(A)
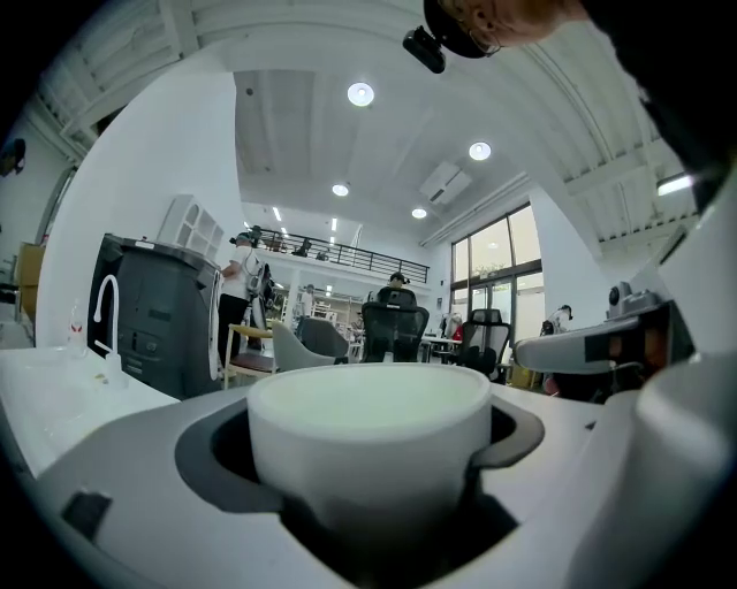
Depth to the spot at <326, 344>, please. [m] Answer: 1.24
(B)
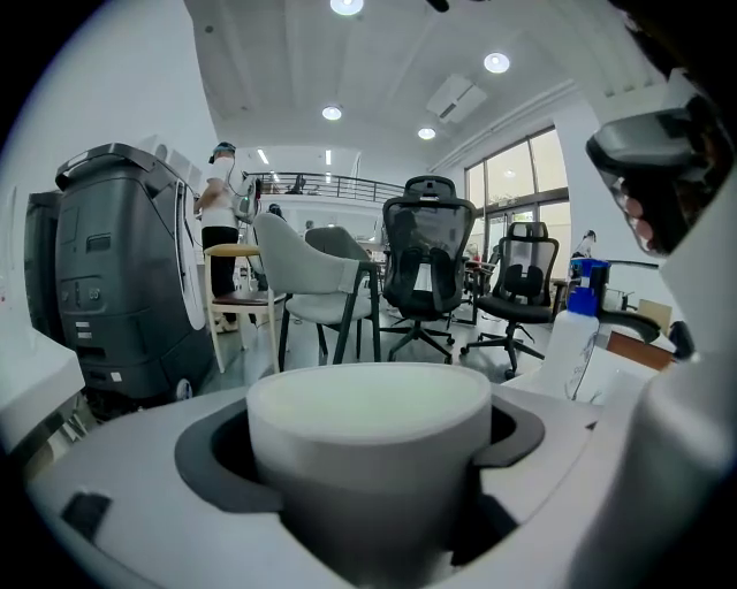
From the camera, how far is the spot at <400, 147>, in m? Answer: 4.74
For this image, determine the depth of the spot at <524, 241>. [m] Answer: 1.16
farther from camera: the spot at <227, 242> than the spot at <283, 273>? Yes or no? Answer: Yes
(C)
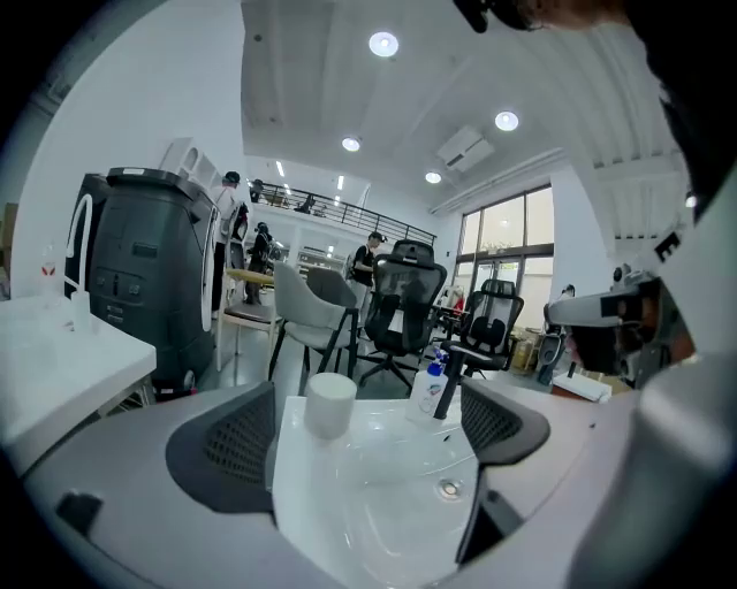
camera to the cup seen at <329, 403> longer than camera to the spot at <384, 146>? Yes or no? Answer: No
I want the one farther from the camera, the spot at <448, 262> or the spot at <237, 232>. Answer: spot at <448, 262>
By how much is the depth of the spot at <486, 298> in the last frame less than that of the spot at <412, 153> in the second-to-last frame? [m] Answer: 3.29
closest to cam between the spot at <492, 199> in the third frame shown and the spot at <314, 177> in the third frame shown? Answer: spot at <492, 199> in the third frame shown
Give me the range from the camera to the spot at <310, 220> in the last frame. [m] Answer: 5.32
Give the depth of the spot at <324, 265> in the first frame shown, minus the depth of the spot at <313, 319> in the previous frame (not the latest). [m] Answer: 5.28
